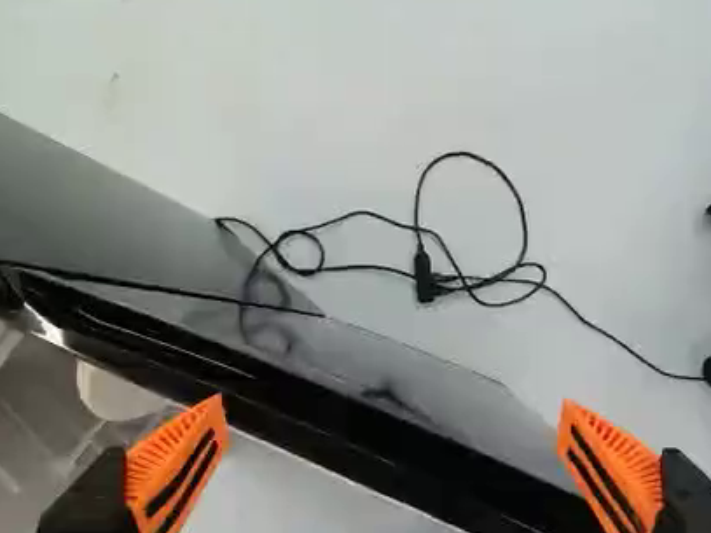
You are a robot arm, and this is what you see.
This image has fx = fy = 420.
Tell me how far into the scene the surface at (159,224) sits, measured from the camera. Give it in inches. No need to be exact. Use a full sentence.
In camera coordinates, the surface at (159,224) has a depth of 26 in.
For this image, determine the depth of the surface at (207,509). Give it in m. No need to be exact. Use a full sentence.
Looking through the camera, the surface at (207,509) is about 1.05 m away.
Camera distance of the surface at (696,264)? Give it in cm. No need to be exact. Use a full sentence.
The range from the camera to the surface at (696,264) is 92 cm.
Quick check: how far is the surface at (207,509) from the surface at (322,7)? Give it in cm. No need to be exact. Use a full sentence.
Measured point to point, the surface at (207,509) and the surface at (322,7) are 137 cm apart.
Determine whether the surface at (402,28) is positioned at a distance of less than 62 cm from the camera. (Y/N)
N
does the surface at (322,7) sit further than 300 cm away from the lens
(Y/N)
N
